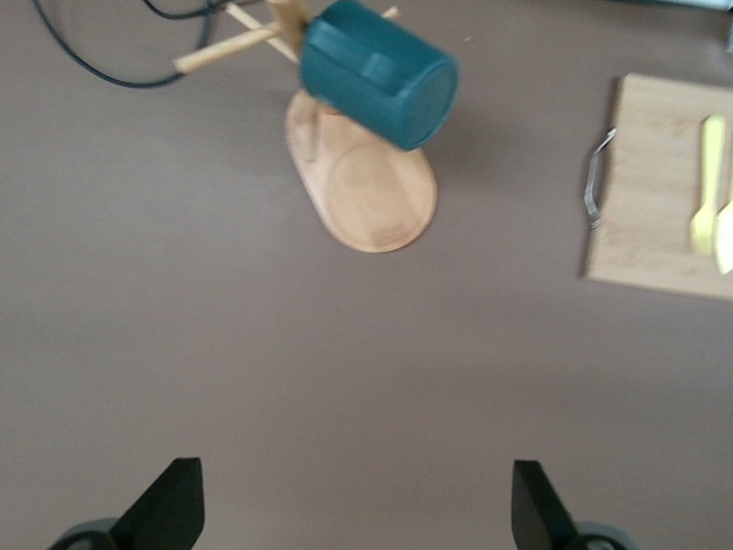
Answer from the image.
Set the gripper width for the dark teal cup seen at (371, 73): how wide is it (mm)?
69mm

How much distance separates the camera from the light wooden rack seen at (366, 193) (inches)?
24.2in

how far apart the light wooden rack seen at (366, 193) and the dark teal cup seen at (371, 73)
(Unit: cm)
25.8cm

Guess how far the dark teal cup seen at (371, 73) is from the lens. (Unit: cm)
36.0cm

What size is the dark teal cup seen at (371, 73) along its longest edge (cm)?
11.8cm

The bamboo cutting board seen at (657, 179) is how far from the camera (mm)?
611mm

